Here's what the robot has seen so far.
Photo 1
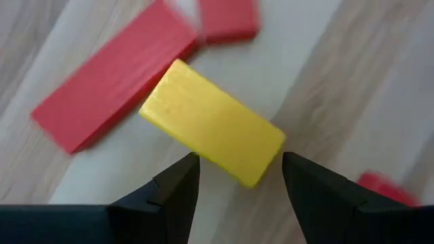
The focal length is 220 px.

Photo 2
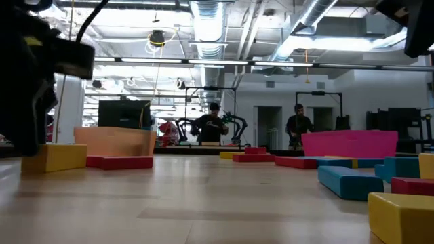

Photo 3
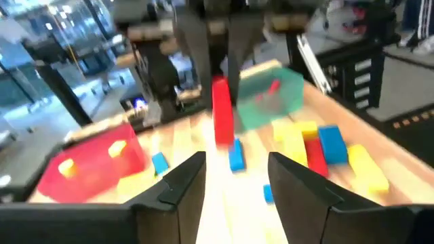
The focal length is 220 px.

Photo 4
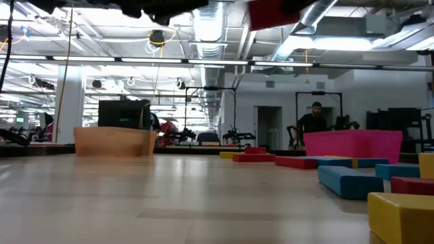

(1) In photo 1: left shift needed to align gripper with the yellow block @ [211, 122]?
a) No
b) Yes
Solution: b
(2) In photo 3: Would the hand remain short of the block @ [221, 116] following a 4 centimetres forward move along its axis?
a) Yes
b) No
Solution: a
